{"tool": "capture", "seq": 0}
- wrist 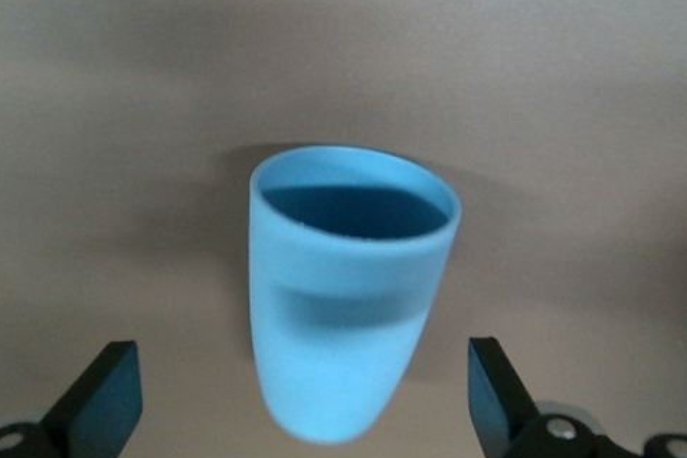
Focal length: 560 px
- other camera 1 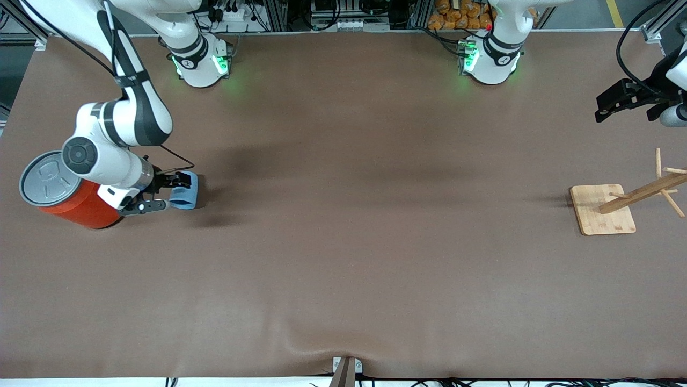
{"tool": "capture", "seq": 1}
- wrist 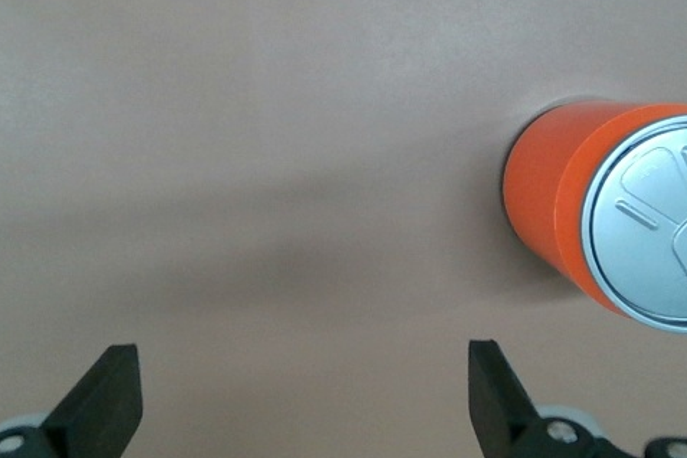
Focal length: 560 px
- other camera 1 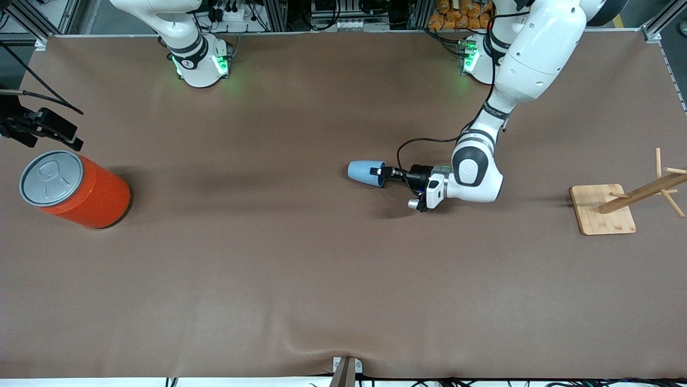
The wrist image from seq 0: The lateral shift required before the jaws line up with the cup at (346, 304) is 13 millimetres right.
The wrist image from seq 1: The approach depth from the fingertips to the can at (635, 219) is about 246 millimetres.
